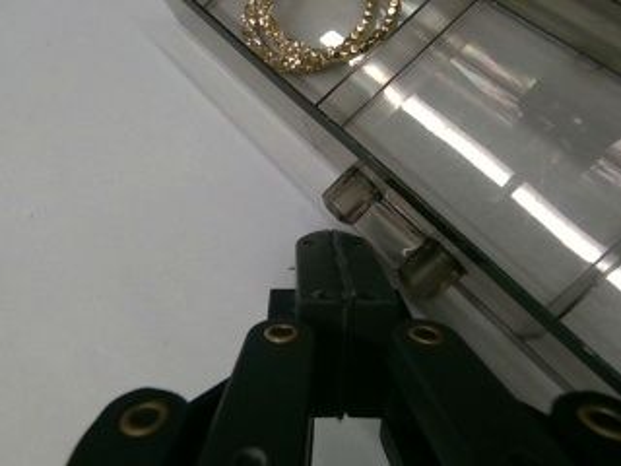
From the camera, how far is point (14, 195) (metres)? No need to be exact.
Answer: Point (14, 195) appears at a camera distance of 0.14 meters.
Find the handle and give the pixel.
Answer: (391, 233)
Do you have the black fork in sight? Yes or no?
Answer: no
